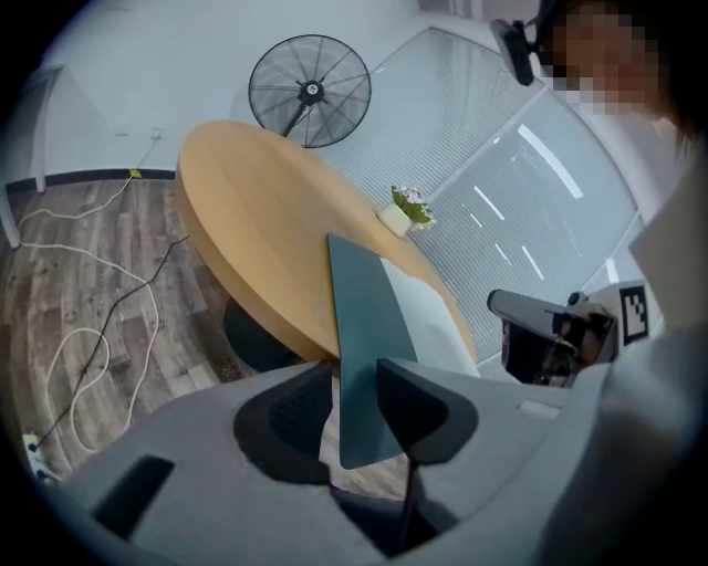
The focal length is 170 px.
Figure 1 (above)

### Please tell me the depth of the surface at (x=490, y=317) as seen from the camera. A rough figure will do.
~889 mm.

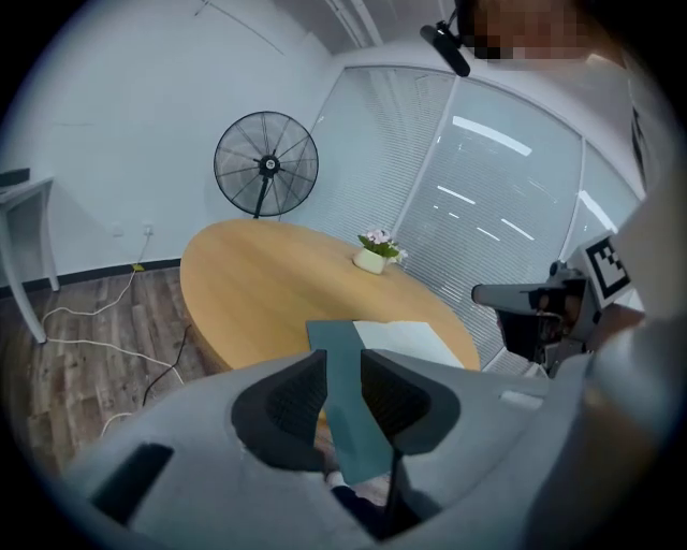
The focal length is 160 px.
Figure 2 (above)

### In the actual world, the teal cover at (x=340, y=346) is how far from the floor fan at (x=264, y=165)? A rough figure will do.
~1317 mm.

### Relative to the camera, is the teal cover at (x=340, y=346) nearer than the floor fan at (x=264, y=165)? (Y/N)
Y.

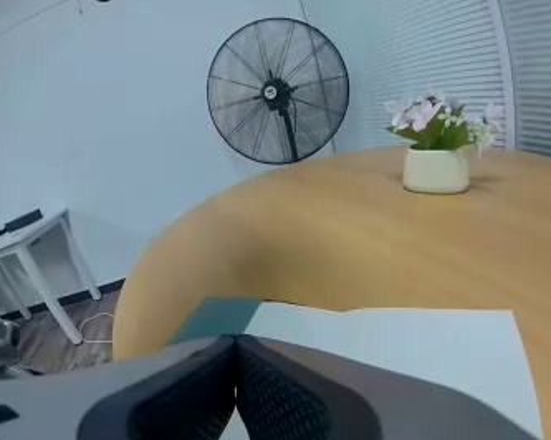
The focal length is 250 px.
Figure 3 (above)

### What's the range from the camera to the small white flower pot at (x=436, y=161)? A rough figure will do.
~405 mm.

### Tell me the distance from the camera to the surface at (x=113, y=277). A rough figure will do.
~1677 mm.

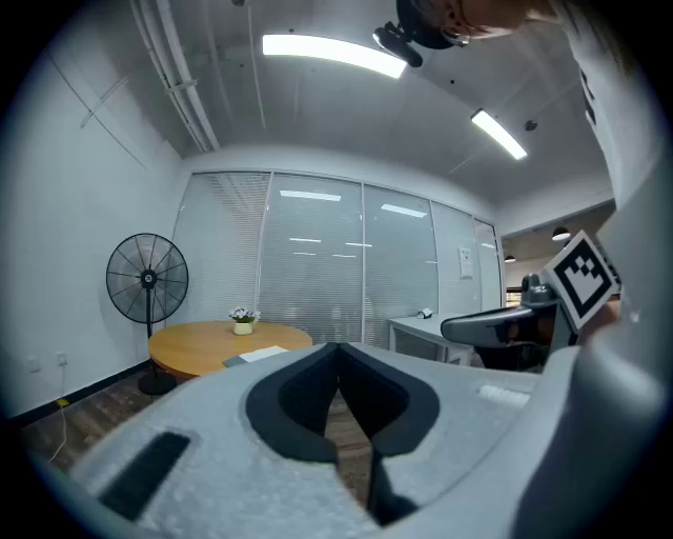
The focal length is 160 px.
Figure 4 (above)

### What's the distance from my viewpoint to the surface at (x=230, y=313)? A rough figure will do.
~924 mm.

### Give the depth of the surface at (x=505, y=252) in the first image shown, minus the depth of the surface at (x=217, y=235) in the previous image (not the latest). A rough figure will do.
333 mm.

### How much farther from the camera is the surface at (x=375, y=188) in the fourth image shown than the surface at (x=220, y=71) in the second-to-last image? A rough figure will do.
720 mm.

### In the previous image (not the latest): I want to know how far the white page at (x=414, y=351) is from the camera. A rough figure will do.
~168 mm.

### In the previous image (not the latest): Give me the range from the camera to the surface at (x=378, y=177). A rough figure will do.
~573 mm.

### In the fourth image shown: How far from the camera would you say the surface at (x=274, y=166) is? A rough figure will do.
~1680 mm.

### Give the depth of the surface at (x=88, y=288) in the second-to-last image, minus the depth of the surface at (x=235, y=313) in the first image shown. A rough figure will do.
922 mm.

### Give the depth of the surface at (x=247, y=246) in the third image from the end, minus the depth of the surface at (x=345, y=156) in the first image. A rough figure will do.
-697 mm.

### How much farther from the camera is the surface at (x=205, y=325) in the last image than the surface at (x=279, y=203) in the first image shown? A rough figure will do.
782 mm.

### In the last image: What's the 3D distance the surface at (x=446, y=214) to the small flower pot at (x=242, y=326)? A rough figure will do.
~2940 mm.

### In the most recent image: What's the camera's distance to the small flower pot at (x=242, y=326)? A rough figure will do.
~916 mm.

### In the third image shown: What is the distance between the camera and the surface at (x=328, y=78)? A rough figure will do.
~1179 mm.

